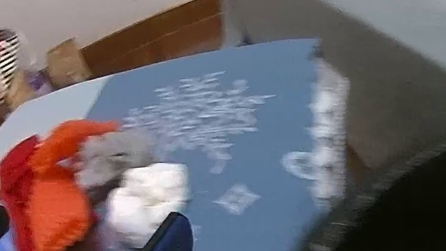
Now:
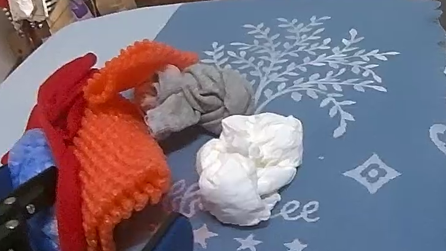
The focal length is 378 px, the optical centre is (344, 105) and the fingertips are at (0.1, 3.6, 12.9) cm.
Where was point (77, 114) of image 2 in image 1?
[27, 183]
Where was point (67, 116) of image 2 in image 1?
[20, 186]
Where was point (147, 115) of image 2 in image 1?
[77, 177]
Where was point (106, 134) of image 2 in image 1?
[49, 195]
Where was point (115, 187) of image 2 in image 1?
[53, 231]
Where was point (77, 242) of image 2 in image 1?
out of view
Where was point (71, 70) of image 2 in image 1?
[21, 150]
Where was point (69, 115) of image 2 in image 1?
[22, 185]
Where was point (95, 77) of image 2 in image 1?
[38, 152]
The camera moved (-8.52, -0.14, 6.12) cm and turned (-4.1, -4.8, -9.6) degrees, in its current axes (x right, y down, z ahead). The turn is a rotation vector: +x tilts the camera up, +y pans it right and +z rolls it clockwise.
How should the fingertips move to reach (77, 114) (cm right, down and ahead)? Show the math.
Match in image 1: (27, 183)
Lens distortion: too large to triangulate
Depth ≈ 20.6 cm
Right of the camera ≈ -17.8 cm
Down from the camera ≈ 0.6 cm
Offset = (right, down, depth) - fingertips = (-17.8, 0.6, 20.6) - (0.1, 3.6, 12.9) = (-17.9, -3.0, 7.7) cm
Would closing now pinch that exact spot? no
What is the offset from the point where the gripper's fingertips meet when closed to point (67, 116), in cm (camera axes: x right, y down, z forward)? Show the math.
Match in image 1: (20, 186)
Lens distortion: too large to triangulate
Depth ≈ 20.0 cm
Right of the camera ≈ -18.3 cm
Down from the camera ≈ 0.7 cm
Offset = (right, down, depth) - fingertips = (-18.3, 0.7, 20.0) - (0.1, 3.6, 12.9) = (-18.4, -2.9, 7.1) cm
Would closing now pinch that exact spot? no
